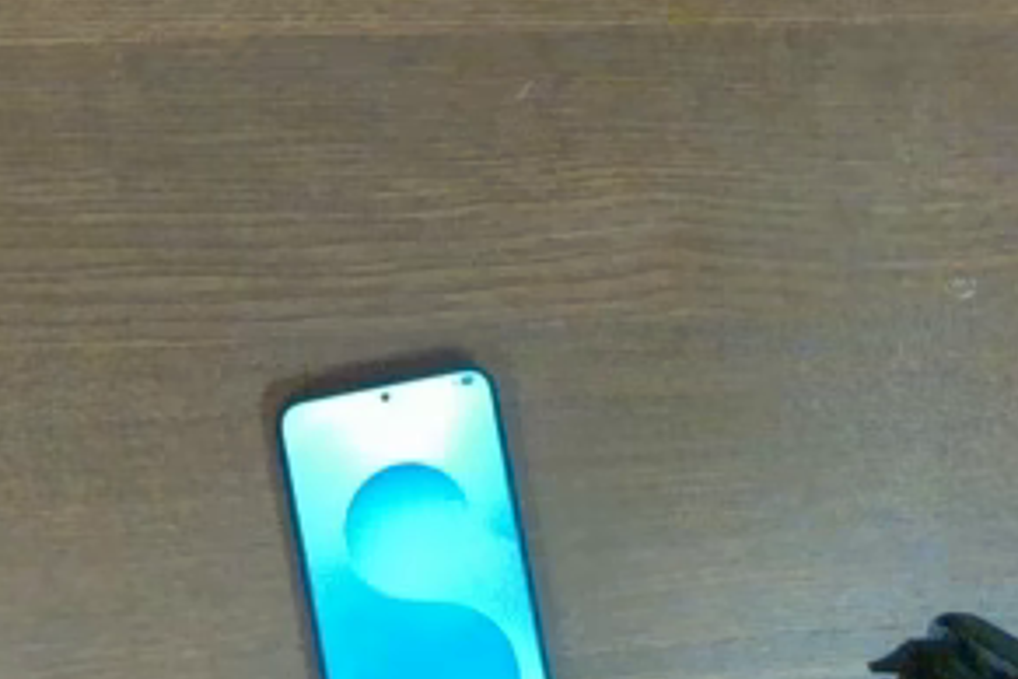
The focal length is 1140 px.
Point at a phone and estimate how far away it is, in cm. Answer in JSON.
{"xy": [393, 442], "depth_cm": 38.3}
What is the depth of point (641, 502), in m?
0.40
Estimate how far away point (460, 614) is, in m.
0.38
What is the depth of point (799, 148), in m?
0.42
